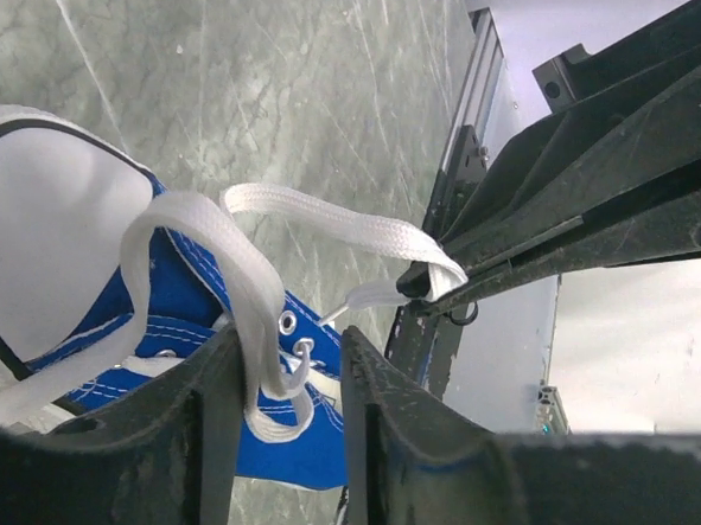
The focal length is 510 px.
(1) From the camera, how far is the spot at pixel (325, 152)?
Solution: about 12.8 in
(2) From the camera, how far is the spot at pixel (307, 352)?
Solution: about 8.1 in
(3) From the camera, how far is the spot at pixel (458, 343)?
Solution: about 20.1 in
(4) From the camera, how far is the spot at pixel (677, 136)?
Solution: about 5.0 in
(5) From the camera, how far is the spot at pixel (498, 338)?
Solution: about 25.4 in
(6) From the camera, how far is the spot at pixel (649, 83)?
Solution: about 5.8 in
